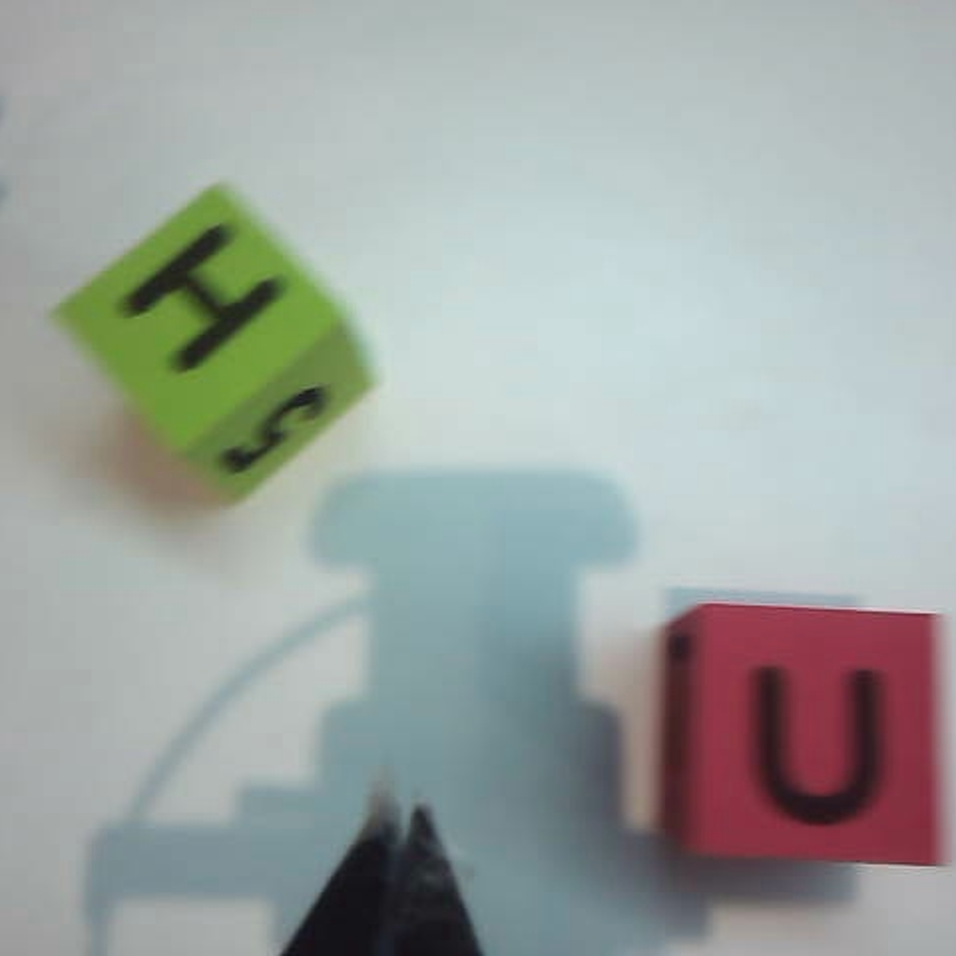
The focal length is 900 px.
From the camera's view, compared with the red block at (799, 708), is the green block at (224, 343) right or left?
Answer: left
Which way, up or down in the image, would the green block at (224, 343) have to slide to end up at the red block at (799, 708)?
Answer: down
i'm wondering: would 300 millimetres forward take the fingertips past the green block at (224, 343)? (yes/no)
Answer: Yes.
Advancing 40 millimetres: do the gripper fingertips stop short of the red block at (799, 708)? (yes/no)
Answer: Yes.
